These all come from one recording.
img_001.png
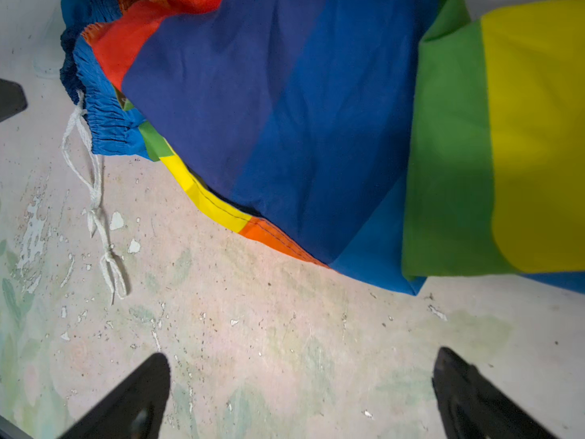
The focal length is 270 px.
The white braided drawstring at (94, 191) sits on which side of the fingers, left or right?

left

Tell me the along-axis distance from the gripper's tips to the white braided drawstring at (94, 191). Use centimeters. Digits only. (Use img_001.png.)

21.1

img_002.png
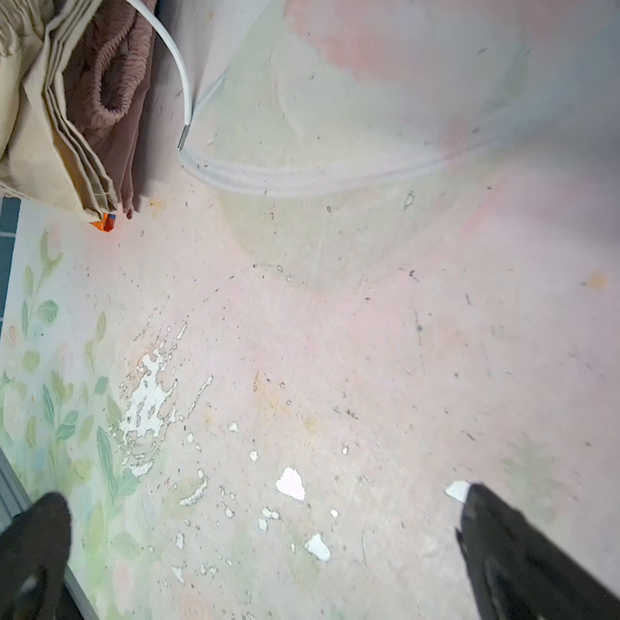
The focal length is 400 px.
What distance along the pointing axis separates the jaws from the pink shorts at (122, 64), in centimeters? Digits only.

28.7

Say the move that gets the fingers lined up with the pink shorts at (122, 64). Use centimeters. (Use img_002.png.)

10.1 to the left and 8.7 up

